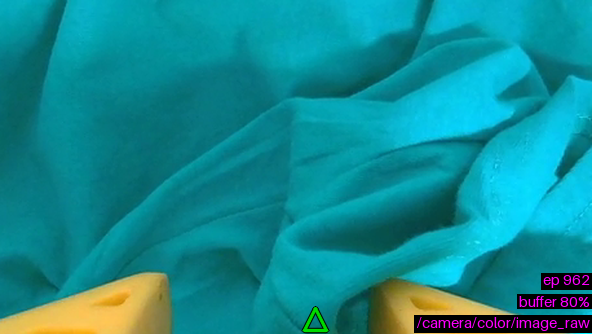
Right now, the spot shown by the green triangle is 1.2 cm from the gripper tips.
